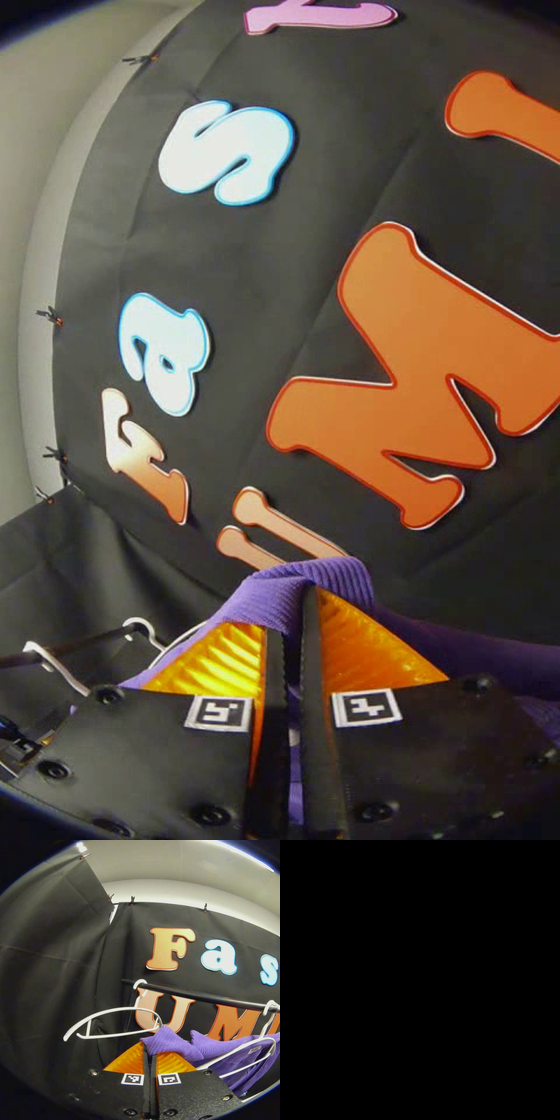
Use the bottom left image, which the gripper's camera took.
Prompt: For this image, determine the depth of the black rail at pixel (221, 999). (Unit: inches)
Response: Approximately 8.0 in.

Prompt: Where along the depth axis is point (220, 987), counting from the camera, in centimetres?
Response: Approximately 55.4 cm.

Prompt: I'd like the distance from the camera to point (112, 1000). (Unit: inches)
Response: Approximately 30.3 in.

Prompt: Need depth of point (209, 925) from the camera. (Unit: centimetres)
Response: Approximately 62.7 cm.

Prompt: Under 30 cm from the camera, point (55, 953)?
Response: No.

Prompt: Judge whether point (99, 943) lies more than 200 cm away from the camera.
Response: No.

